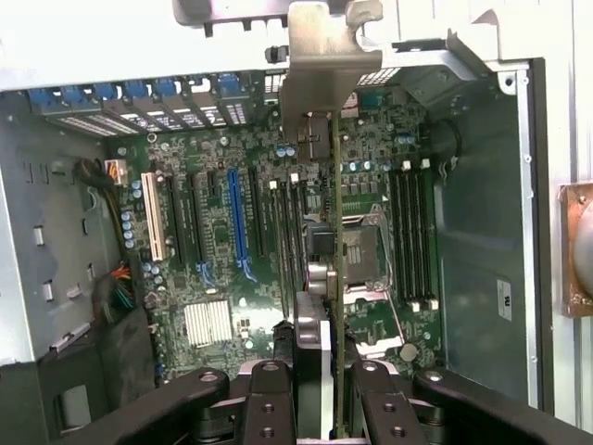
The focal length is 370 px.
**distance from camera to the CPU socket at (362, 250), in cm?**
38.4 centimeters

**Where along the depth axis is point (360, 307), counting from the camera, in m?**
0.388 meters

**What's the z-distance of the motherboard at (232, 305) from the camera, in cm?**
37.8 centimeters

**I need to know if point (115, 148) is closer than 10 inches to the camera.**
No

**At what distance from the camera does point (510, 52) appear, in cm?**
22.9 centimeters

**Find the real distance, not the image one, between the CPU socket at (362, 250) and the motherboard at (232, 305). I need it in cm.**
14.7 centimeters

